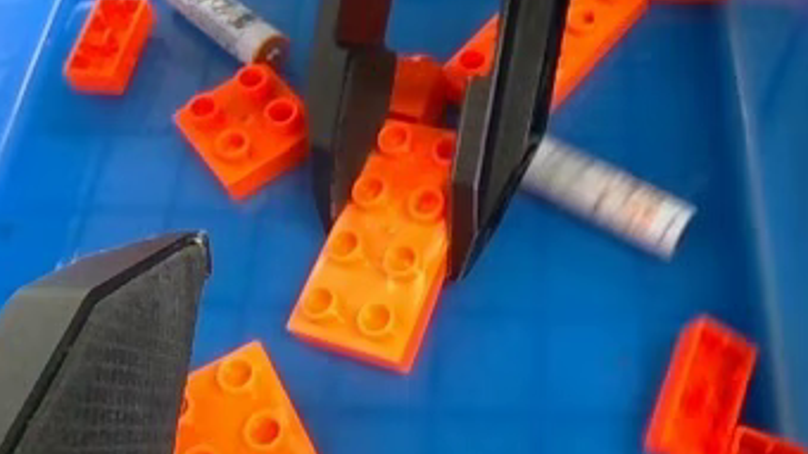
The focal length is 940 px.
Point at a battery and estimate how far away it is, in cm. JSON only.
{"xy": [571, 179], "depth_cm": 22.9}
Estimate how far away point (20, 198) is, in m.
0.247
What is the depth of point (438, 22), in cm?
26.9
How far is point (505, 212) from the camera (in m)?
0.225
